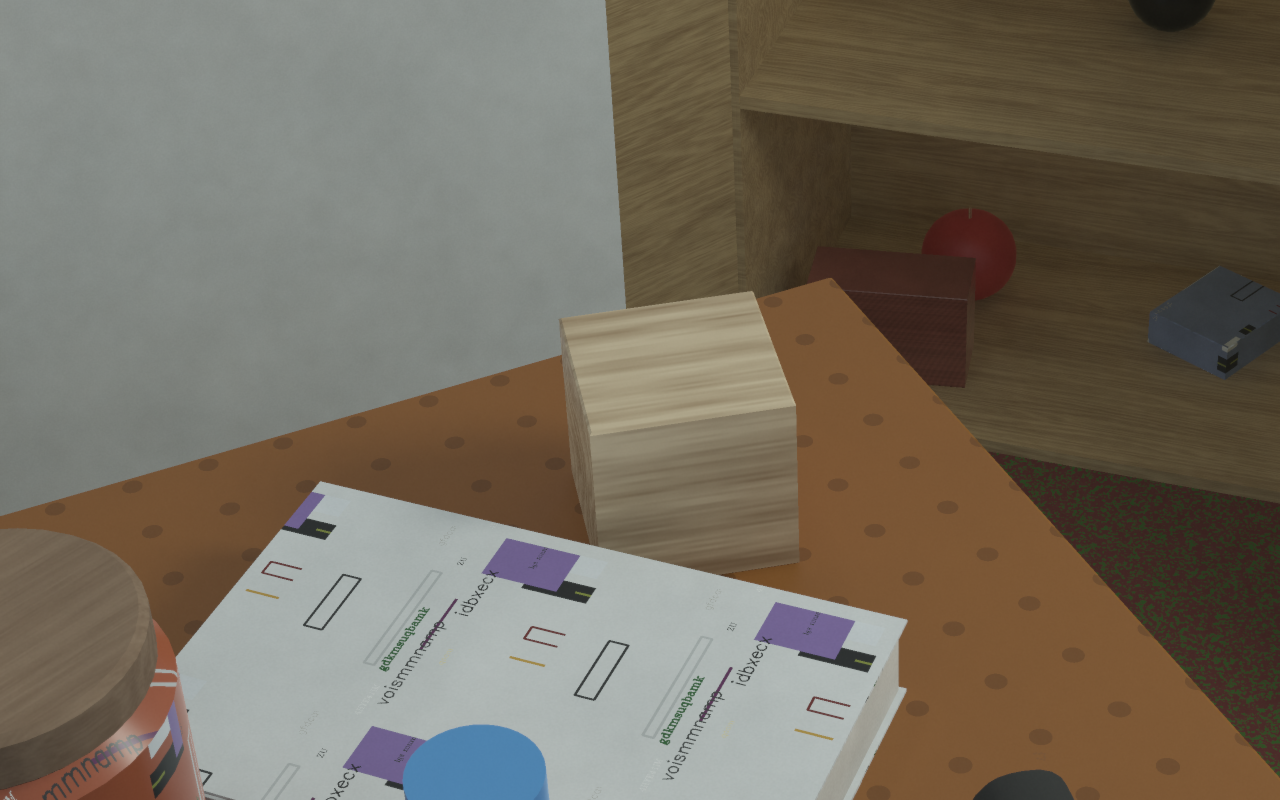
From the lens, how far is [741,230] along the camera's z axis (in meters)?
2.01

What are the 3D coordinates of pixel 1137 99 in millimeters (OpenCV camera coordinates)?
(357, -216, 1903)

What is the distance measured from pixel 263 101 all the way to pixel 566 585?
1.252ft

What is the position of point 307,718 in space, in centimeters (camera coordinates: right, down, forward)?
(-9.1, 8.7, 72.2)

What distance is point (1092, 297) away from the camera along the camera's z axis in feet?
7.17

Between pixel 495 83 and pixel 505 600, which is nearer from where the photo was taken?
pixel 505 600

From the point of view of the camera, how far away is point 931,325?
206.6 centimetres

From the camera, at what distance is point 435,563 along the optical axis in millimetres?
772

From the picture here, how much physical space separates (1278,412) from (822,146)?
16.78 inches

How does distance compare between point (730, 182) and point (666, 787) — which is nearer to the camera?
point (666, 787)

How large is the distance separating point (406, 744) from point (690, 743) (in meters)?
0.08

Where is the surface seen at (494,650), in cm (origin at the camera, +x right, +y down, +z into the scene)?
(-4.1, 7.0, 74.0)

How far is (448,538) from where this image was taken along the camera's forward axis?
78.1 centimetres

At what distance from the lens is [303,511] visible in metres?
0.80

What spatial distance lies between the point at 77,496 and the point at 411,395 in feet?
1.13

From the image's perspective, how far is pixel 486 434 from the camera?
2.842 feet

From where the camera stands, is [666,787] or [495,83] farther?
[495,83]

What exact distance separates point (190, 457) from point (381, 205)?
0.14m

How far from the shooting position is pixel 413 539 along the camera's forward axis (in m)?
0.78

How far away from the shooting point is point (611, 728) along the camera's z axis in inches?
28.06

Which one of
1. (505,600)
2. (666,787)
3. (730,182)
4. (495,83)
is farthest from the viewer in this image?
(730,182)

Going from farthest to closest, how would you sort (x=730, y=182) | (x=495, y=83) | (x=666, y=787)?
(x=730, y=182) → (x=495, y=83) → (x=666, y=787)

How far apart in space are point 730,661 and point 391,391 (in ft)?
1.55
